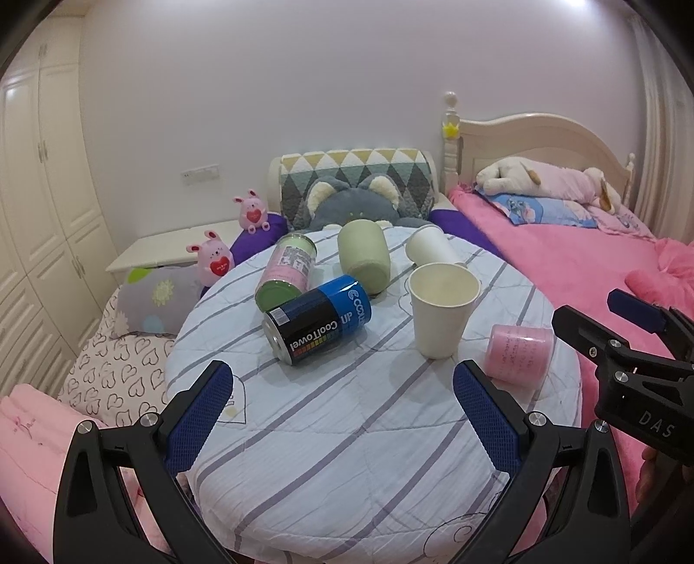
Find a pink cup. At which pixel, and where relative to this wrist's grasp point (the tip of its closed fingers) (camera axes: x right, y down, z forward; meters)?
(518,354), offset (0.168, 0.030, 0.075)

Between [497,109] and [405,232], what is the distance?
1116 mm

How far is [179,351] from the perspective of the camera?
0.300m

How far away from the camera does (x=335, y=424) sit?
22.1 cm

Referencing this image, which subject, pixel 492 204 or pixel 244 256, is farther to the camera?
pixel 492 204

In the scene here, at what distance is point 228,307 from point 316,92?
1105mm

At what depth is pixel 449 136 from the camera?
40.52 inches

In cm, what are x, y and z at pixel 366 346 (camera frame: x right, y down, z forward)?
(3.0, 7.0, 30.0)

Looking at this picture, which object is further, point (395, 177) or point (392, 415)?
point (395, 177)

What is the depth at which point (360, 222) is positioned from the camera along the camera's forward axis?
407mm

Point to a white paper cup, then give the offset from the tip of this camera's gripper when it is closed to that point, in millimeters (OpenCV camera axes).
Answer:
[441,313], offset (90, -10, 95)

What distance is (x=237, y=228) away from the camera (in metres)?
1.269

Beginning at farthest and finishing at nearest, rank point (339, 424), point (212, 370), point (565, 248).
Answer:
point (565, 248)
point (339, 424)
point (212, 370)

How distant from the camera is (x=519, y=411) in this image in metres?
0.069

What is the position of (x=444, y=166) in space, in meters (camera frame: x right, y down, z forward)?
(0.513, -0.585, 1.159)

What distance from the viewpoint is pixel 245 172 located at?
122.3 centimetres

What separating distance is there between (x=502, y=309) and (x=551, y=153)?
56.44 inches

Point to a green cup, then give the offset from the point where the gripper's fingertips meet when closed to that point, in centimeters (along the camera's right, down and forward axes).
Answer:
(365, 256), offset (3.2, -7.3, 22.5)

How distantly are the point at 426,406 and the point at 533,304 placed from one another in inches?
9.45

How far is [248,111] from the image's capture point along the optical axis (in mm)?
1029

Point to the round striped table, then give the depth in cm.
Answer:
[347,434], 21.2 cm
